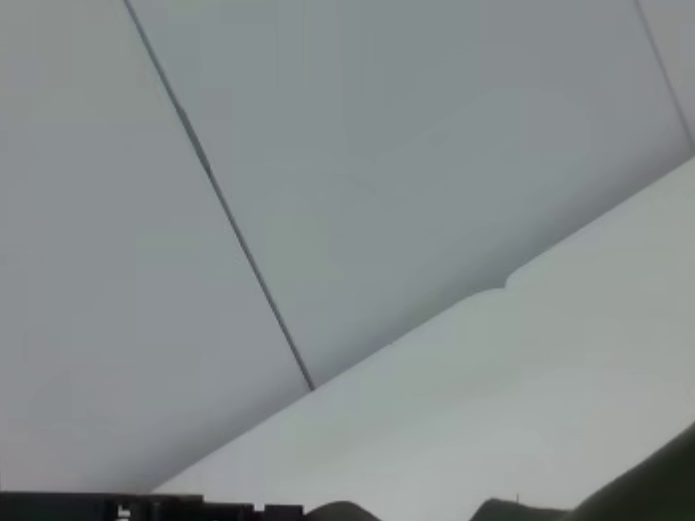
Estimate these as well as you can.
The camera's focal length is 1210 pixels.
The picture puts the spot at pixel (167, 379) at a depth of 0.867 m.
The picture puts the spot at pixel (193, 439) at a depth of 0.881 m.
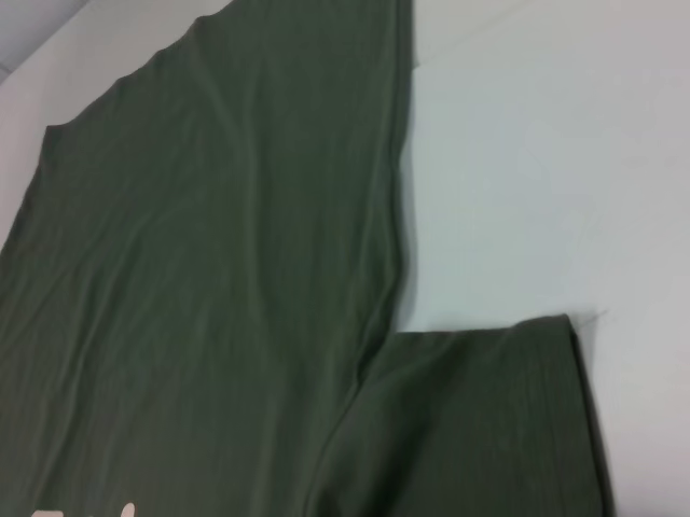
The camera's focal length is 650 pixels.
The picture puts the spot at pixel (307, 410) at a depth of 0.309 m.
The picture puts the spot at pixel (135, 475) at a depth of 0.374 m.
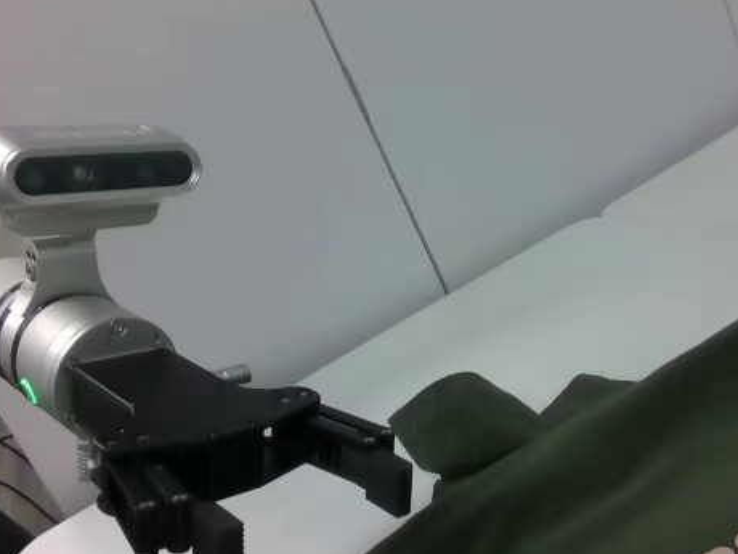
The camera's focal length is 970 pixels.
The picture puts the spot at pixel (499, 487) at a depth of 0.547 m.
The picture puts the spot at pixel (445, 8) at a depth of 0.873 m.
